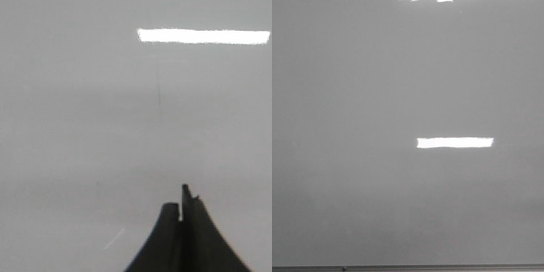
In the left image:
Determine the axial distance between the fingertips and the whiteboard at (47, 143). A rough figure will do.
~18 cm
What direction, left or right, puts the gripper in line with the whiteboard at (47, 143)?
Left
